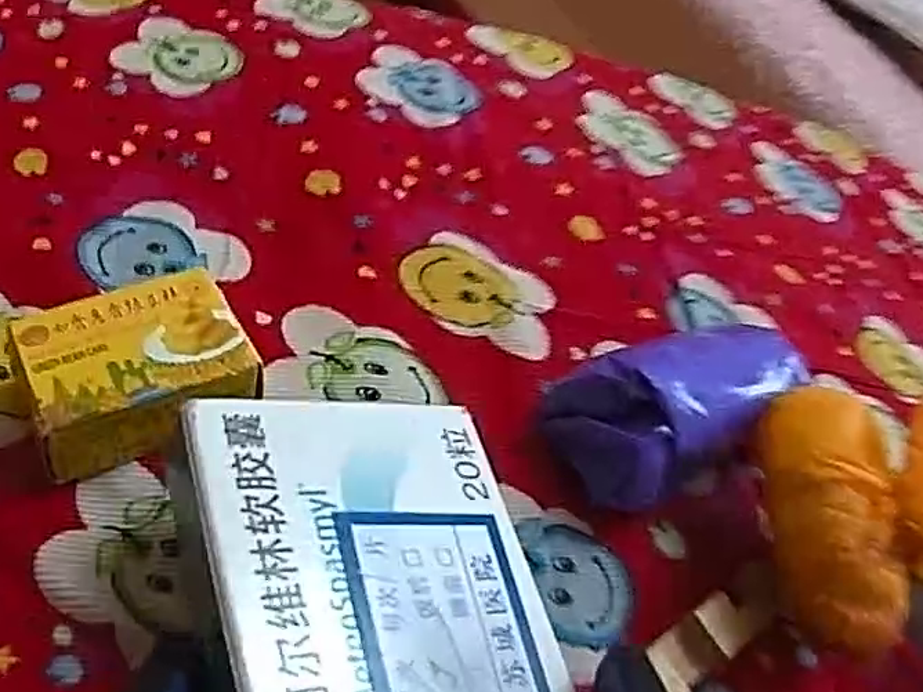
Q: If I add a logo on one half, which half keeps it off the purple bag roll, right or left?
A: left
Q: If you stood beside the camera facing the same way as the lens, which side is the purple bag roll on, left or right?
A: right
